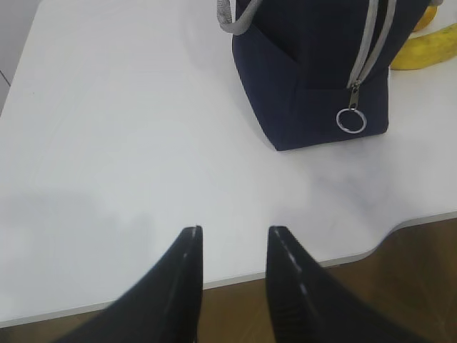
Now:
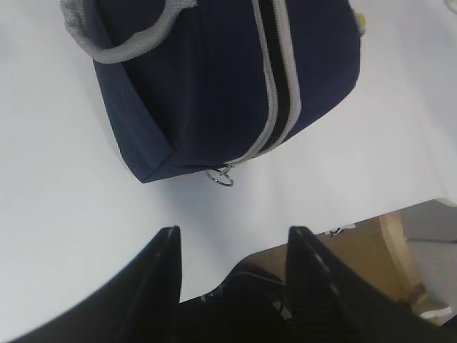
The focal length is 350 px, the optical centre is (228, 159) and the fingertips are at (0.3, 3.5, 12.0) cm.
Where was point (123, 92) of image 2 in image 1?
[257, 50]
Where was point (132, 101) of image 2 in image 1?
[264, 47]
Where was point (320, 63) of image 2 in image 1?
out of view
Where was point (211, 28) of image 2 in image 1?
out of view
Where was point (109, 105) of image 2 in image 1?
[247, 80]
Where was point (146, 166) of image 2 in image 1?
[280, 116]
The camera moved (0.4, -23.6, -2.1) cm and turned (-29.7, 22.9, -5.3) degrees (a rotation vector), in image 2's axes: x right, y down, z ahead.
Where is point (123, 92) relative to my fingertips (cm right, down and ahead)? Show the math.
Same point in image 1: (257, 50)
Lens distortion: small
Without the rotation = (257, 50) rotated by (29.7, -22.9, 5.3) degrees = (118, -236)
Disparity in y = -236 − 92 = -328 px
Pixels from centre = -236 − 159 = -395 px
Depth = (focal length × move down − pixels from centre × move ahead) / disparity = (350 × (-23.6) − (-395) × (-2.1)) / (-328) = (-8260 − 829.5) / (-328) = -9089.5 / (-328) = 27.7 cm
Right of the camera = (x − centre x) × depth / focal length = (123 − 228) × 27.7 / 350 = -8.3 cm
Down from the camera = (y − centre y) × depth / focal length = (92 − 159) × 27.7 / 350 = -5.3 cm
Offset = (right, down, depth) − fingertips = (-8.3, -5.3, 27.7) − (0.3, 3.5, 12.0) = (-8.6, -8.8, 15.7) cm
Between the fingers? no
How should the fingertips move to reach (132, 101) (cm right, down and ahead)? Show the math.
Same point in image 1: (264, 47)
Lens distortion: small
Without the rotation = (264, 47) rotated by (29.7, -22.9, 5.3) degrees = (129, -238)
Disparity in y = -238 − 101 = -339 px
Pixels from centre = -238 − 159 = -397 px
Depth = (focal length × move down − pixels from centre × move ahead) / disparity = (350 × (-23.6) − (-397) × (-2.1)) / (-339) = (-8260 − 833.7) / (-339) = -9093.7 / (-339) = 26.8 cm
Right of the camera = (x − centre x) × depth / focal length = (132 − 228) × 26.8 / 350 = -7.4 cm
Down from the camera = (y − centre y) × depth / focal length = (101 − 159) × 26.8 / 350 = -4.4 cm
Offset = (right, down, depth) − fingertips = (-7.4, -4.4, 26.8) − (0.3, 3.5, 12.0) = (-7.7, -7.9, 14.8) cm
Between the fingers? no
